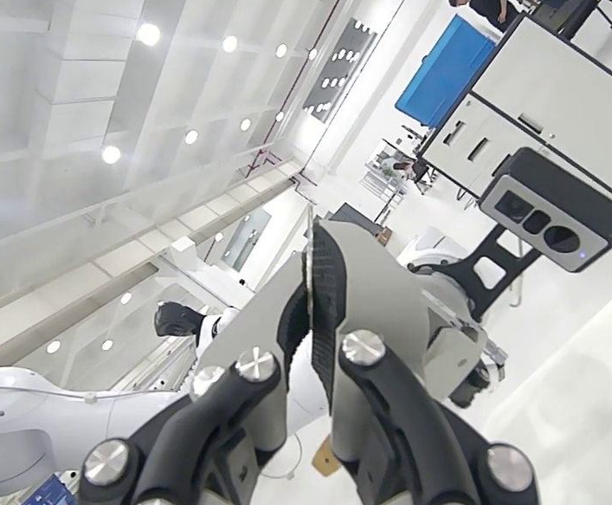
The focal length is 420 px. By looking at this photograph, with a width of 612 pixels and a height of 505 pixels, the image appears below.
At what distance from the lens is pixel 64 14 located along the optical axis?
9.929 ft

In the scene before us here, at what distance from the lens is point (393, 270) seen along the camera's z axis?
0.105 meters

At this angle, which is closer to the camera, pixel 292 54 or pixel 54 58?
pixel 54 58

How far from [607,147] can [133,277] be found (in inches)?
183.81

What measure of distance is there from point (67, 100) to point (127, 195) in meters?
1.390

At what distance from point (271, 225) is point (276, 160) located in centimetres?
111.0

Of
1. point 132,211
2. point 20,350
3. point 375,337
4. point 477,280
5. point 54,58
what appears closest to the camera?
point 375,337

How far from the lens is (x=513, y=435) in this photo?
0.450 m

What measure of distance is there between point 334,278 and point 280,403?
36 millimetres

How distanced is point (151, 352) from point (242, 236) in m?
2.099

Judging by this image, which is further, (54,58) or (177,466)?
(54,58)

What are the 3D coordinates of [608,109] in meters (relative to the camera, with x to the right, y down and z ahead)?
(1.260, -0.590, 1.700)

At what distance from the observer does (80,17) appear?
3121 mm

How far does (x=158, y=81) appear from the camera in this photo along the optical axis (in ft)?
13.599

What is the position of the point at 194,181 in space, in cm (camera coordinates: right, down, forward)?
(-152.1, -98.7, 572.5)

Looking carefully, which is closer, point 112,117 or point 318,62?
point 112,117

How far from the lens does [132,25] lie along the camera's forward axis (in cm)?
356.5

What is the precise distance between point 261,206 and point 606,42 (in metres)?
4.416

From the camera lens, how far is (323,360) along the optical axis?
0.113 metres

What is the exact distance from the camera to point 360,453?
8.9 cm

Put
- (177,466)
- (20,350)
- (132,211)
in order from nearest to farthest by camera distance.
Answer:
(177,466) → (20,350) → (132,211)

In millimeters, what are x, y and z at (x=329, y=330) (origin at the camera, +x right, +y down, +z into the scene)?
(7, 20, 108)

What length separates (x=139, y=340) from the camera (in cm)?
542.5
